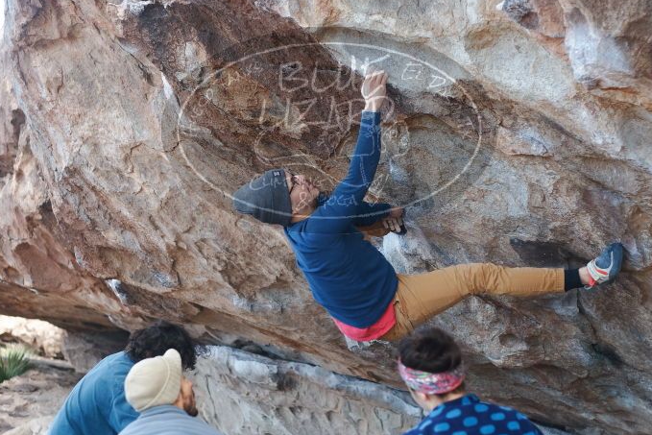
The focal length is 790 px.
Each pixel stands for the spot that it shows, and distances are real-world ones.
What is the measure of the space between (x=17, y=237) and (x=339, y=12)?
4389 mm

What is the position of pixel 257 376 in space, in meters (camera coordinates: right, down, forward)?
(-0.56, 1.32, 6.54)

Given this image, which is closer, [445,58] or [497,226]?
[445,58]

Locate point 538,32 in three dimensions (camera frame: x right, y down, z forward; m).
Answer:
(0.69, -0.61, 2.61)

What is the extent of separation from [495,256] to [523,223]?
0.38m

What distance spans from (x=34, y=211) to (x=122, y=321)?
1821 millimetres

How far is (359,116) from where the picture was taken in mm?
3647

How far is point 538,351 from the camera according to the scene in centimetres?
434

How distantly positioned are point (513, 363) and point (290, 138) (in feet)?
5.88

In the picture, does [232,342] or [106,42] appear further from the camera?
[232,342]

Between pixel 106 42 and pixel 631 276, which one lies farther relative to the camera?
pixel 106 42

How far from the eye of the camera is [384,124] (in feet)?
11.6

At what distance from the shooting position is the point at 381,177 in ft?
12.8

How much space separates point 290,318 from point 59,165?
5.98ft

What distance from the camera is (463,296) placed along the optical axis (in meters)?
3.54

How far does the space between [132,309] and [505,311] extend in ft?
11.3

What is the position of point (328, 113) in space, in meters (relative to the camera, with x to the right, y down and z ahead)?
(0.01, -0.49, 3.73)

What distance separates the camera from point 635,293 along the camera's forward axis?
140 inches

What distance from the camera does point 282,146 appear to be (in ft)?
13.4

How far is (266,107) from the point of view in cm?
382

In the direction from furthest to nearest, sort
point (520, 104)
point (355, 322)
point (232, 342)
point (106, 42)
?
point (232, 342)
point (106, 42)
point (355, 322)
point (520, 104)

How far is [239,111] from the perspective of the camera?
3890mm

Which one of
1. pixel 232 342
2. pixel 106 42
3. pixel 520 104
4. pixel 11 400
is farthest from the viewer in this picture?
pixel 11 400
